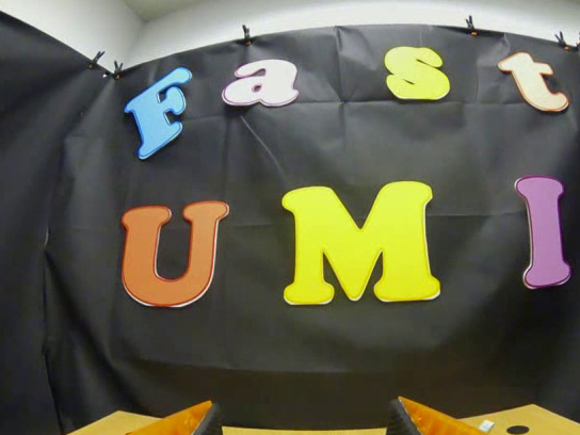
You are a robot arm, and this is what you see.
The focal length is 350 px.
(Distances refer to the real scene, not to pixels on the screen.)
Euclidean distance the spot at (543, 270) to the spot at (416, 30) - 85.6 centimetres
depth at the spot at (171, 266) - 82.1 centimetres
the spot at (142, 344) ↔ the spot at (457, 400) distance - 77.4 centimetres
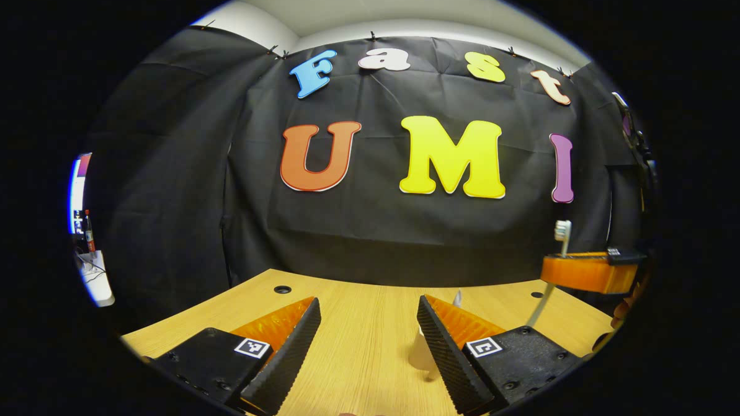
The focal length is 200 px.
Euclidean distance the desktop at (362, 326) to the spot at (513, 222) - 57.1 centimetres
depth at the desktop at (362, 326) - 32.5 centimetres
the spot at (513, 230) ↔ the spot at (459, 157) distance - 32.8 centimetres
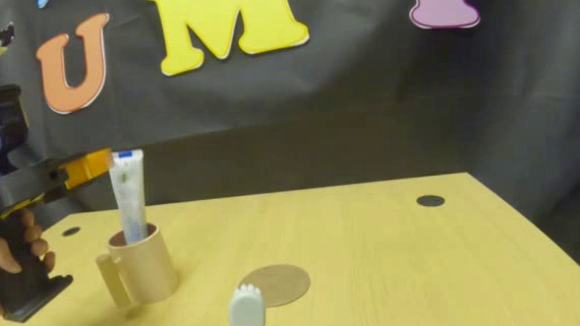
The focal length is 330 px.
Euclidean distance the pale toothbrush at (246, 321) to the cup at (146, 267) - 31.0 centimetres
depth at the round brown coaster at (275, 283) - 40.0 centimetres
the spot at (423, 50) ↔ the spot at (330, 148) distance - 32.1 centimetres
